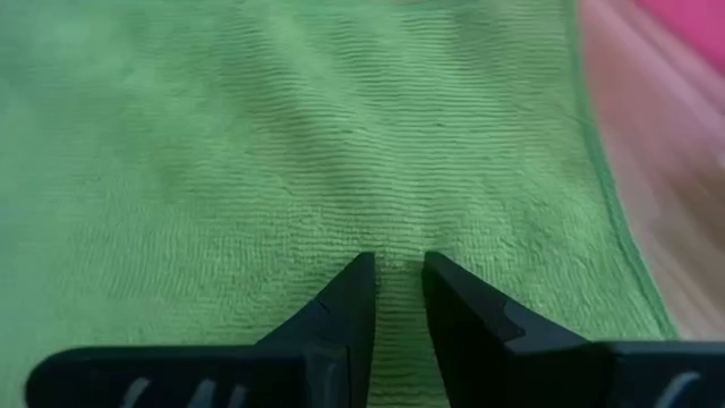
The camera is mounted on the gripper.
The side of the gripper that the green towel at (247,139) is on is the left.
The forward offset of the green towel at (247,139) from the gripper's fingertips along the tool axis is 0.03m.
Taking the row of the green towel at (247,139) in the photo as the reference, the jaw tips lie below it.
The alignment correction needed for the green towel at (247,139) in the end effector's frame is 0.05m left and 0.03m up.
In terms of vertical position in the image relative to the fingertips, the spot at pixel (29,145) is further up.
